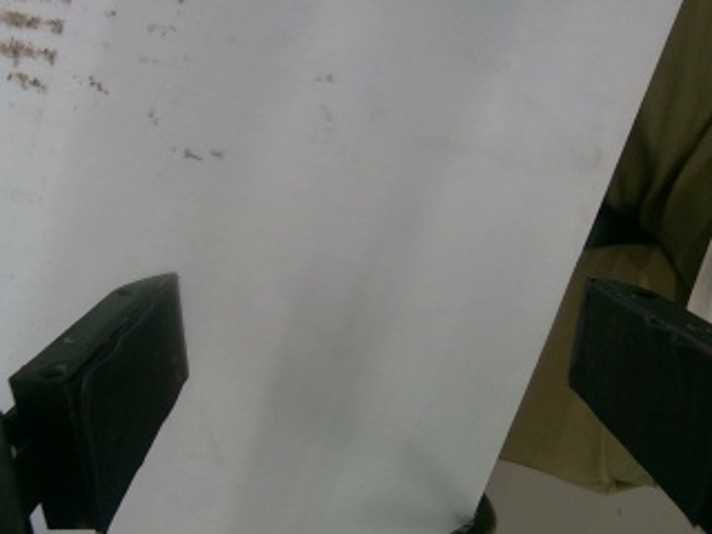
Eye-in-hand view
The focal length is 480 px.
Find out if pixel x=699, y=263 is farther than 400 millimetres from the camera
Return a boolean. False
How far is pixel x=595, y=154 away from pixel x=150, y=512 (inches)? About 9.5 inches
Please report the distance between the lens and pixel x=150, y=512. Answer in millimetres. About 206 millimetres
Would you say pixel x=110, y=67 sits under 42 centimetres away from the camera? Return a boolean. True
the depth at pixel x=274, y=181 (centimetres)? About 19.2 centimetres
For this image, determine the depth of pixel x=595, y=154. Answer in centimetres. About 20.1 centimetres
